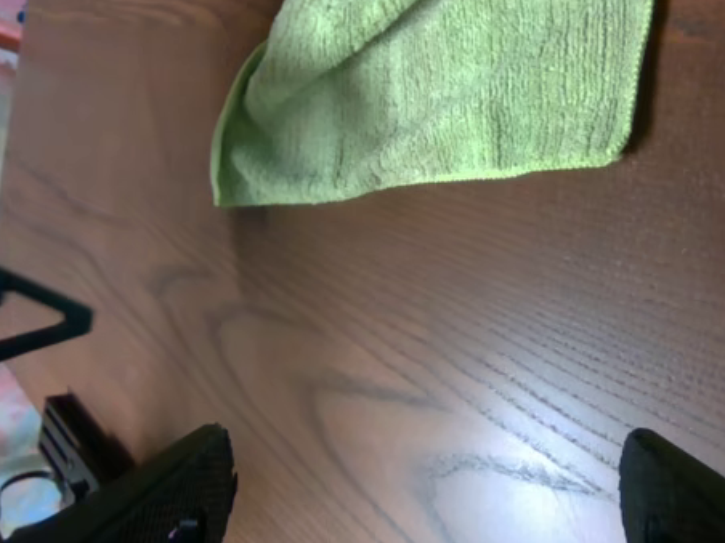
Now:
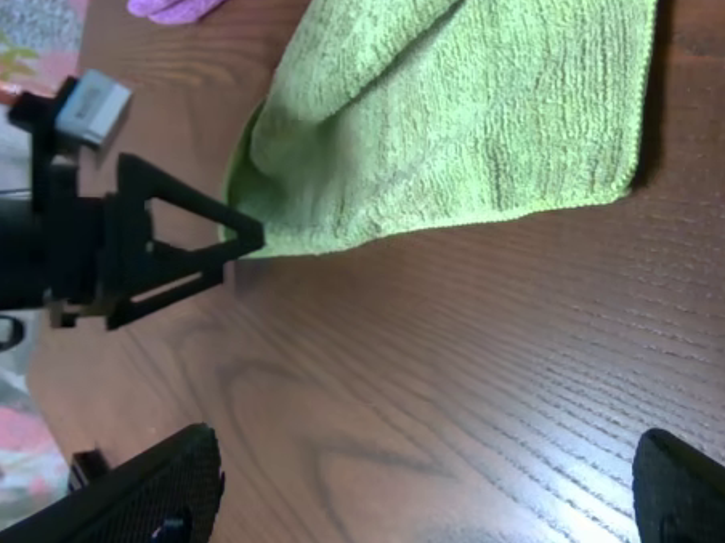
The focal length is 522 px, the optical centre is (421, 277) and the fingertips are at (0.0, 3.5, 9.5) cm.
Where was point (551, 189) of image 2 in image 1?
[549, 151]
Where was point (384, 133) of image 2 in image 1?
[385, 89]
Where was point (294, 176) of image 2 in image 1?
[291, 127]
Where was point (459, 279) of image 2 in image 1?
[455, 230]
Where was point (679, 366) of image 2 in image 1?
[654, 311]
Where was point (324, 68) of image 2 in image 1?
[330, 20]
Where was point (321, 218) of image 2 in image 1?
[320, 169]
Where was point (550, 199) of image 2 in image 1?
[548, 160]
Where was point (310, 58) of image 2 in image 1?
[314, 9]
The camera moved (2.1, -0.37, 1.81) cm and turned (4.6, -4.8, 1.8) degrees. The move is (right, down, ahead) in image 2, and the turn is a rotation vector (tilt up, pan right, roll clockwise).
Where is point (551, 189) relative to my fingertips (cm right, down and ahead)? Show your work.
In image 1: (549, 151)
Lens distortion: small
Without the rotation = (549, 151) rotated by (-4.6, 4.8, -1.8) degrees = (590, 187)
Disparity in x = 590 - 551 = 39 px
Pixels from centre = 590 - 421 = 169 px
Depth = (focal length * move right - pixels from centre * move ahead) / disparity = (522 * 2.1 - 169 * 1.81) / 39 = (1096.2 - 305.89) / 39 = 790.31 / 39 = 20.3 cm
Right of the camera = (x - centre x) * depth / focal length = (551 - 421) * 20.3 / 522 = 5.1 cm
Down from the camera = (y - centre y) * depth / focal length = (189 - 277) * 20.3 / 522 = -3.4 cm
Offset = (right, down, depth) - fingertips = (5.1, -3.4, 20.3) - (0.0, 3.5, 9.5) = (5.1, -6.9, 10.8) cm
Between the fingers? no
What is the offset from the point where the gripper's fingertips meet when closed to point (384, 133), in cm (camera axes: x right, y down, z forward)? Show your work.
In image 1: (385, 89)
Lens distortion: small
Without the rotation = (385, 89) rotated by (-4.6, 4.8, -1.8) degrees = (424, 136)
Disparity in x = 424 - 384 = 40 px
Pixels from centre = 424 - 421 = 3 px
Depth = (focal length * move right - pixels from centre * move ahead) / disparity = (522 * 2.1 - 3 * 1.81) / 40 = (1096.2 - 5.43) / 40 = 1090.77 / 40 = 27.3 cm
Right of the camera = (x - centre x) * depth / focal length = (384 - 421) * 27.3 / 522 = -1.9 cm
Down from the camera = (y - centre y) * depth / focal length = (133 - 277) * 27.3 / 522 = -7.5 cm
Offset = (right, down, depth) - fingertips = (-1.9, -7.5, 27.3) - (0.0, 3.5, 9.5) = (-1.9, -11.0, 17.8) cm
Between the fingers? no
